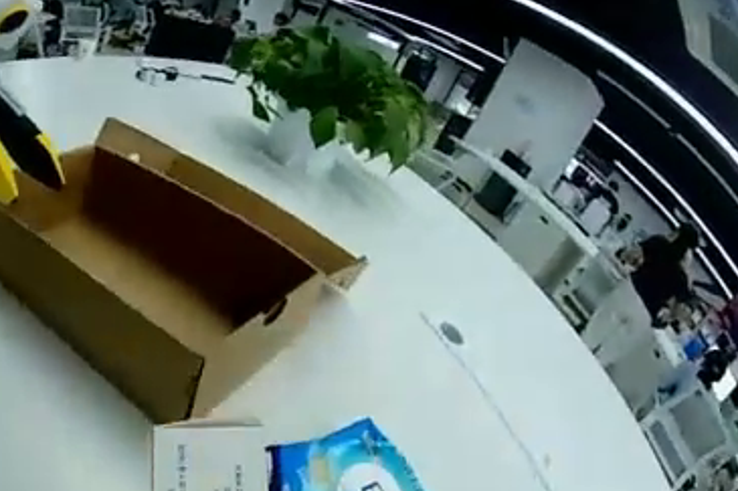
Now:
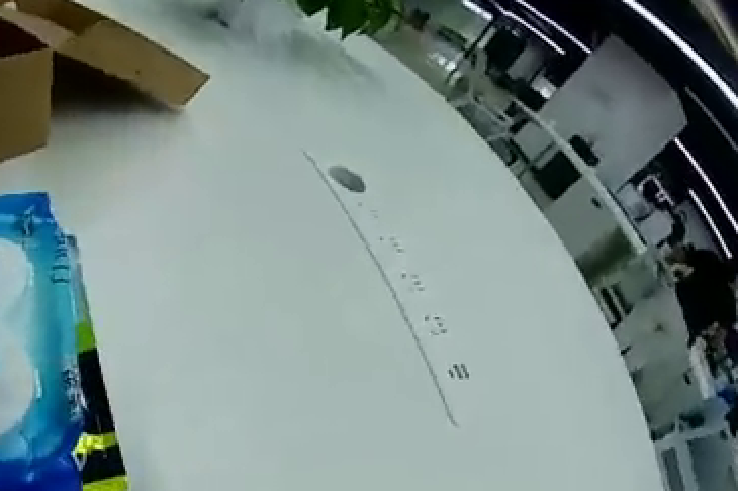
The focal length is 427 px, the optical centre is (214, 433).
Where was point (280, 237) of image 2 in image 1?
[449, 405]
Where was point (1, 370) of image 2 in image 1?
out of view
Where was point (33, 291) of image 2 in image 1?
out of view
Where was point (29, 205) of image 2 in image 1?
[365, 430]
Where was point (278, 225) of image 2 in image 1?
[444, 395]
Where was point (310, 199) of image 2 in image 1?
[445, 363]
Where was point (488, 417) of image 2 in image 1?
[564, 483]
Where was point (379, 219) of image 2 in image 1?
[478, 363]
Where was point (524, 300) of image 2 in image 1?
[555, 382]
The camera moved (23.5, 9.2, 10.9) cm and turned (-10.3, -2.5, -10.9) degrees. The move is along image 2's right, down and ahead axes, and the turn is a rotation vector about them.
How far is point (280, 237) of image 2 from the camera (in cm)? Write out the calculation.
In image 1: (449, 405)
Lens distortion: too large to triangulate
Depth ≈ 28.7 cm
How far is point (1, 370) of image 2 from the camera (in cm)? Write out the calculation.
In image 1: out of view, so can't triangulate
Depth ≈ 16.4 cm
